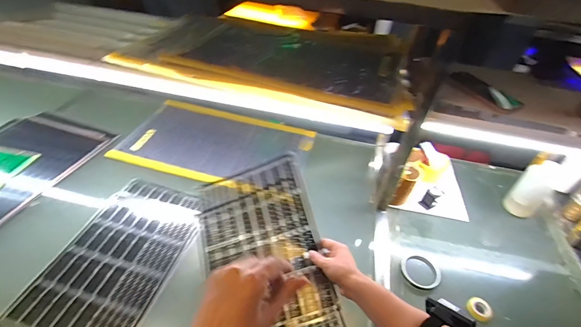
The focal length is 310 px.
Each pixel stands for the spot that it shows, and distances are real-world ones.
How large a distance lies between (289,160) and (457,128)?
386 mm

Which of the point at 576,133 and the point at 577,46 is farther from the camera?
the point at 577,46

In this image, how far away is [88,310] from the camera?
0.584m

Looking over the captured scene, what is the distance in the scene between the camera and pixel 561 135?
0.658m

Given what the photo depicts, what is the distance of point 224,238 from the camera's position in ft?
2.156

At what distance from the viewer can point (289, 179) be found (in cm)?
67.2

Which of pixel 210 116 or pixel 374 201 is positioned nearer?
pixel 374 201

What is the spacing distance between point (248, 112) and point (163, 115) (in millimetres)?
289

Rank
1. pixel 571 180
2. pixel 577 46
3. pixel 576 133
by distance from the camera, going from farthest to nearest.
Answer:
pixel 577 46 > pixel 571 180 > pixel 576 133

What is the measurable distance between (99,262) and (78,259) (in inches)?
1.80

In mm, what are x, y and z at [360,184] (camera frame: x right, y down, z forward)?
(236, 73, 1031)

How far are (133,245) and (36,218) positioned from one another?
1.688ft

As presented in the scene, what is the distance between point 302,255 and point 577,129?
660 millimetres

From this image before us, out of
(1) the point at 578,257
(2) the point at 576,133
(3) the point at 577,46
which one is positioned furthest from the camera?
(3) the point at 577,46

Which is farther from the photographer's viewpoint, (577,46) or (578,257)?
(577,46)

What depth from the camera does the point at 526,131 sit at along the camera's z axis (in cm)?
68.4

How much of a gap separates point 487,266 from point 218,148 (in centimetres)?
82.3

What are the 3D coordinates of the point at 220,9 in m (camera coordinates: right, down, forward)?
(-0.306, -0.672, 1.338)

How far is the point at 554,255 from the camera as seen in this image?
30.88 inches

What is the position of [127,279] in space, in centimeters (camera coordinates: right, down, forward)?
(-33.6, 23.9, 63.2)

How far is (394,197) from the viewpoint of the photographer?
31.65 inches

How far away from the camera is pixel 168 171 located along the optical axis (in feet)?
2.812

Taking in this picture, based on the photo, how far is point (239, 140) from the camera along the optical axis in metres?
1.005
